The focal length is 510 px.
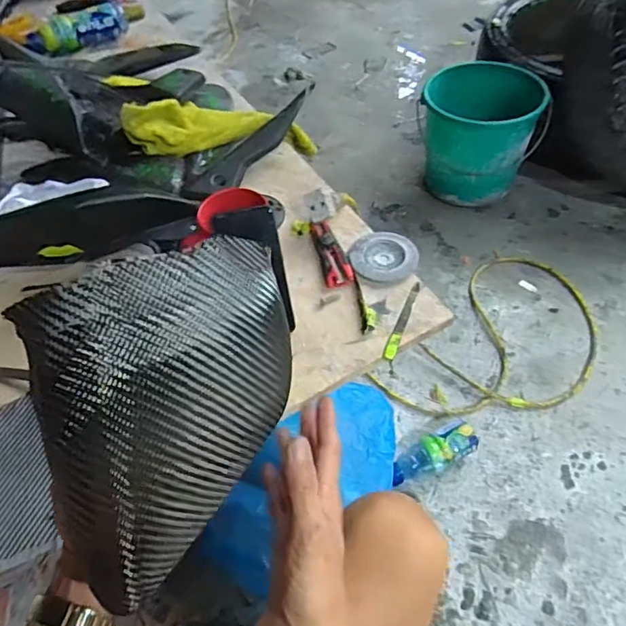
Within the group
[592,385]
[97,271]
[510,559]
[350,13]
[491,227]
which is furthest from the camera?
[350,13]

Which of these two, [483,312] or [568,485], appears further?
[483,312]

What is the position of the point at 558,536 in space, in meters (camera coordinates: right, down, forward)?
(0.401, 0.365, 0.841)

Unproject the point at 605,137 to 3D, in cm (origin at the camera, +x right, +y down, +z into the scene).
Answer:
(63.2, -37.9, 111.1)

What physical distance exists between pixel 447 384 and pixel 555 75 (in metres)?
0.776

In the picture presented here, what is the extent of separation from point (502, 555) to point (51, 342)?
0.805 meters

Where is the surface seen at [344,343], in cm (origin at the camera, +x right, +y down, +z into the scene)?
(4.0, 3.9, 65.7)

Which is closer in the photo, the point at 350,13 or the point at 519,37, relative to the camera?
the point at 519,37

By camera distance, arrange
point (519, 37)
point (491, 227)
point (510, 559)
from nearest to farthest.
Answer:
point (510, 559) < point (491, 227) < point (519, 37)

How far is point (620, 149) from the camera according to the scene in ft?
3.626

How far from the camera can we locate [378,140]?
5.015ft

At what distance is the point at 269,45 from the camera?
1953 millimetres

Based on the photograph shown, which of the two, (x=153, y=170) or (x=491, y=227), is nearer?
(x=153, y=170)

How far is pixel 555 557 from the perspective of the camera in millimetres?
825

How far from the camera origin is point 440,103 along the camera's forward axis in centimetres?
120.8

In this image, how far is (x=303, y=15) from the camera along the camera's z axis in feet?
6.990

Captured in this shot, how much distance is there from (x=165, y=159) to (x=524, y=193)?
0.894m

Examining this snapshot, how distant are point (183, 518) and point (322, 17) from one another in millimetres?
2224

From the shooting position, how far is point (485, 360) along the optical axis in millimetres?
1045

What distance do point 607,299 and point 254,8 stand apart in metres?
1.830

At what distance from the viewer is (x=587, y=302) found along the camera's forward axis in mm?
1105

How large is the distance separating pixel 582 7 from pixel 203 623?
139.7 centimetres

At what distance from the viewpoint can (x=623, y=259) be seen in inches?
45.59
